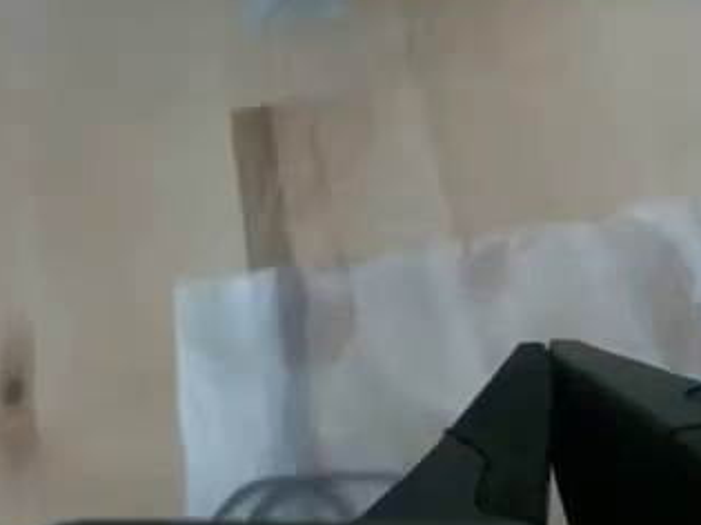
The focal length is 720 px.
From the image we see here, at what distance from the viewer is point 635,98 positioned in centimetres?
15.6

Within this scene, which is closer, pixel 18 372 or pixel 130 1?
pixel 18 372

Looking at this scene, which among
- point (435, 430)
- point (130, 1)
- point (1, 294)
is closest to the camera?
point (435, 430)

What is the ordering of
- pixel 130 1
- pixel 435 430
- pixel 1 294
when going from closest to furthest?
pixel 435 430 → pixel 1 294 → pixel 130 1

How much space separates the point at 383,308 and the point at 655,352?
56 millimetres

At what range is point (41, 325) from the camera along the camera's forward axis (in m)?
0.163

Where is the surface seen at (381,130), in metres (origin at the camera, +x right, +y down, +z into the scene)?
(0.008, -0.030, 0.165)

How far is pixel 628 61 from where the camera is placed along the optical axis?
0.160 m

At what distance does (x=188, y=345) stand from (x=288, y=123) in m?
0.054

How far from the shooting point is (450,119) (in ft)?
0.533

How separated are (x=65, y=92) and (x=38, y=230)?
0.114 feet

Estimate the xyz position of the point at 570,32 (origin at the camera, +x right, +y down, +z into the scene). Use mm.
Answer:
(52, -55, 165)

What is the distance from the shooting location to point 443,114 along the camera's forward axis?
0.163 m

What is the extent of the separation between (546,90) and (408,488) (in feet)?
0.392

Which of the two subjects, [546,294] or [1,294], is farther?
[1,294]

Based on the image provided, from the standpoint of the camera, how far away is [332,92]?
17.0 centimetres

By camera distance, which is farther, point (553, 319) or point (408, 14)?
point (408, 14)

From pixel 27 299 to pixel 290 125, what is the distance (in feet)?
0.218

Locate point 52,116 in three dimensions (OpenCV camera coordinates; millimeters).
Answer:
(-68, -34, 180)

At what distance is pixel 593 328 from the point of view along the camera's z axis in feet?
0.466

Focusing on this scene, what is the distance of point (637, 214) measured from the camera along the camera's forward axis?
0.485 ft

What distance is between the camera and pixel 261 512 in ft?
0.468

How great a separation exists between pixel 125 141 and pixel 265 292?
51 mm
